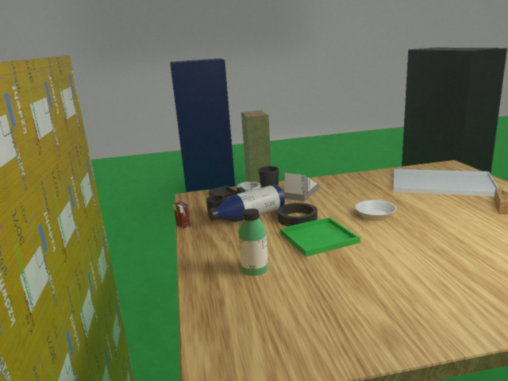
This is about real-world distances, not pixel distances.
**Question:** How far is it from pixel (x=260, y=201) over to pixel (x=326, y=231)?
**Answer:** 179 millimetres.

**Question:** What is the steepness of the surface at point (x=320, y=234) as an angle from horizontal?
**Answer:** 0°.

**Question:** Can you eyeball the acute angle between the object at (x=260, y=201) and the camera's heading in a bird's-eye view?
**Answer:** 61°.

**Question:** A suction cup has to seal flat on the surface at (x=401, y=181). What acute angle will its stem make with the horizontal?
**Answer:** 90°.

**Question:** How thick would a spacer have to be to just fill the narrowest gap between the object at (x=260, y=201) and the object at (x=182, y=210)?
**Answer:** 47 millimetres.

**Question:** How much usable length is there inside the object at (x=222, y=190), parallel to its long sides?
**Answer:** 64 millimetres.

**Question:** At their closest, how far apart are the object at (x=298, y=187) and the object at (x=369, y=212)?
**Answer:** 149 millimetres.

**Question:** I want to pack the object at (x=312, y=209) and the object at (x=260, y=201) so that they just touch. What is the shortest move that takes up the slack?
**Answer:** 6 millimetres.

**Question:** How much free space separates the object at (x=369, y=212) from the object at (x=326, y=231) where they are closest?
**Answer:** 66 millimetres.

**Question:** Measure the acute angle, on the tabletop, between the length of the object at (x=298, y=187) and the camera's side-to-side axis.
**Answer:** 61°.

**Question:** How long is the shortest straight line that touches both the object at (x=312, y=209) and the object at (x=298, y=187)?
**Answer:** 69 millimetres.

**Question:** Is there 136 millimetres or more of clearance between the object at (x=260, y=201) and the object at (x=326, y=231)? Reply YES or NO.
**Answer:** NO.

